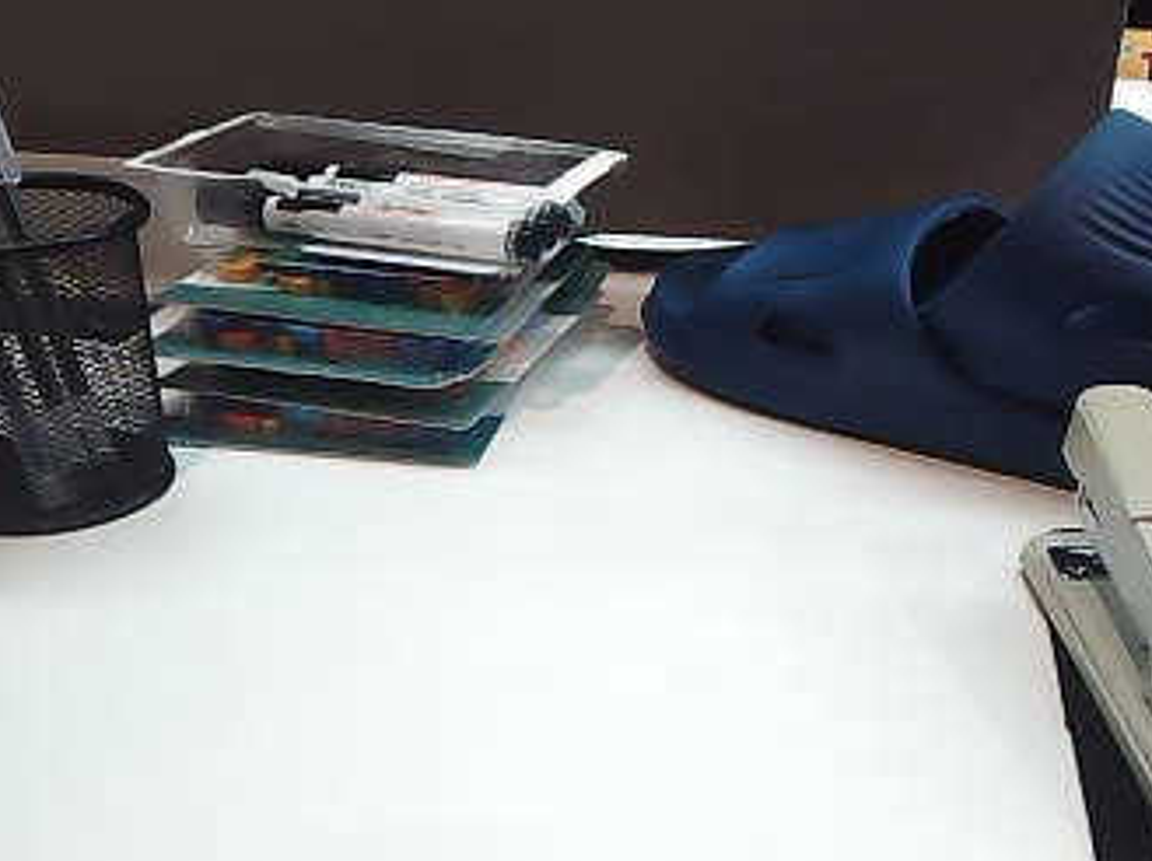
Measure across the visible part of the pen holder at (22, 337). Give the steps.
Physical span ~ 9.5 cm
Edge pixels: (2, 243), (36, 532)
Apparent span = sqrt((36 - 2)**2 + (532 - 243)**2) = 291 px
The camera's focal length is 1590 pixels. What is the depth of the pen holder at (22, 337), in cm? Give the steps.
Distance from the camera = focal length * physical span / apparent span = 1590 * 9.5 / 291 = 51.9 cm
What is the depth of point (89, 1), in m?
0.75
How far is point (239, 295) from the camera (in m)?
0.62
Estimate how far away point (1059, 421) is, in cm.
57.1
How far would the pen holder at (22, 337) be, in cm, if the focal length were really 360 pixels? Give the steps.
Distance from the camera = focal length * physical span / apparent span = 360 * 9.5 / 291 = 11.8 cm
